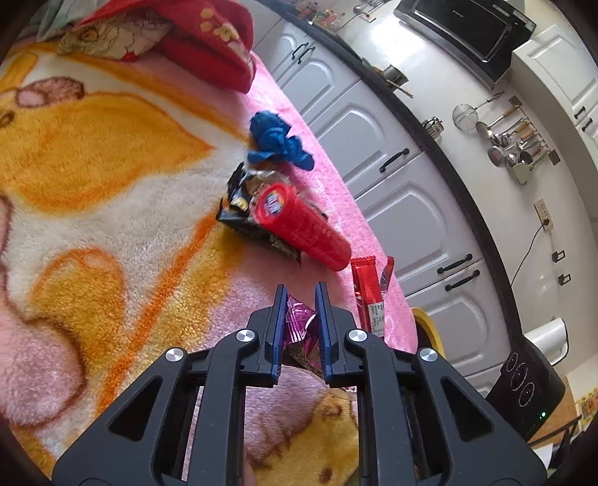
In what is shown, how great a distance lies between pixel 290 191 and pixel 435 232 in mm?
656

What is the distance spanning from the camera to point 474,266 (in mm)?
550

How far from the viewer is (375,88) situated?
685mm

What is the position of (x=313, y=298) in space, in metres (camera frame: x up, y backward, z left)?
(-0.047, -0.176, -0.012)

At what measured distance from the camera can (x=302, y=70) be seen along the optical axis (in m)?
0.906

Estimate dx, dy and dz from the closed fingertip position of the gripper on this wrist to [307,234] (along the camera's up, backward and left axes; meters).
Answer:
(0.037, -0.024, -0.006)

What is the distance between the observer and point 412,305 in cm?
69.7

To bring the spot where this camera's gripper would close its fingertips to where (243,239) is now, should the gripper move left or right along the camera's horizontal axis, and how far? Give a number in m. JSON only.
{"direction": "left", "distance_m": 0.038}

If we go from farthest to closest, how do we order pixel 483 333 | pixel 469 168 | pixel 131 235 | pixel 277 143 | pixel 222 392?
1. pixel 469 168
2. pixel 483 333
3. pixel 277 143
4. pixel 131 235
5. pixel 222 392

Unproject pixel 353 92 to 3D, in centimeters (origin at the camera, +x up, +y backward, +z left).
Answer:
(57.5, -76.1, -21.4)

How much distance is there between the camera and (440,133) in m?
0.933

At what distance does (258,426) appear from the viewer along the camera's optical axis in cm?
9.4

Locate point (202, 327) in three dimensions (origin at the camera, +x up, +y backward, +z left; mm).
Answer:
(-47, -107, 51)

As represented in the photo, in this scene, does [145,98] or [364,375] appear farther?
[145,98]

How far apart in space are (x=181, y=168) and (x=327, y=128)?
2.762ft

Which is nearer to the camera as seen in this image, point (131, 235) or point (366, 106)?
point (131, 235)

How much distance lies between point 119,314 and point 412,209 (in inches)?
30.00

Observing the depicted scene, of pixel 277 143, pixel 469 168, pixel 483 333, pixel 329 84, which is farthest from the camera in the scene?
pixel 469 168

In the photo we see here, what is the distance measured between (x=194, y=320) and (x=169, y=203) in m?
0.072

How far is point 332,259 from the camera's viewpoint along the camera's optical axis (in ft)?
0.603

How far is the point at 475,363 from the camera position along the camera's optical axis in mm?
528

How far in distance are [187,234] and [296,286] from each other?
0.087 m

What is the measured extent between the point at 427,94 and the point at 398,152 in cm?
78.1

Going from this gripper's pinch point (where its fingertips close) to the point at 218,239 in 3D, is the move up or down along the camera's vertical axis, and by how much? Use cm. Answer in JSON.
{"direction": "up", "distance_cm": 3.4}

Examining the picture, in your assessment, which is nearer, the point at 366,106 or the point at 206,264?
the point at 206,264

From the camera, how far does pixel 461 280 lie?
0.572 m

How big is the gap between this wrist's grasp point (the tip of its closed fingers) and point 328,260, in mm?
59
